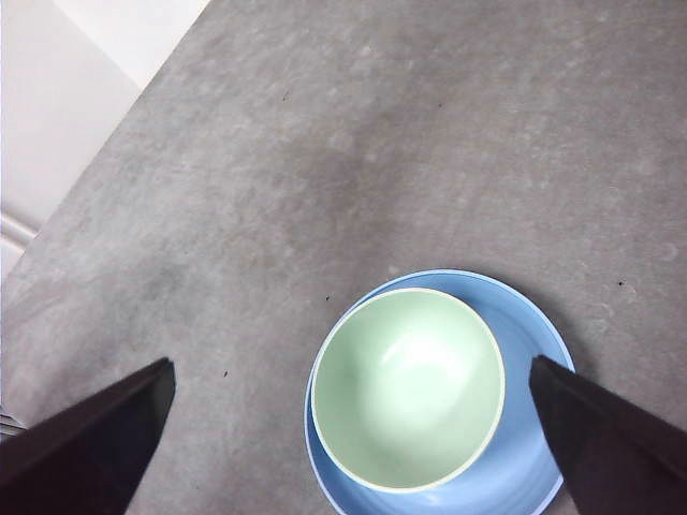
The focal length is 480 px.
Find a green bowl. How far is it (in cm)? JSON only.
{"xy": [409, 380], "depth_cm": 37.9}
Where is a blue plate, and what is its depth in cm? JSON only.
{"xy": [513, 480], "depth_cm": 31.5}
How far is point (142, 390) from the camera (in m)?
0.11
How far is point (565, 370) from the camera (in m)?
0.11
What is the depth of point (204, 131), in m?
0.69
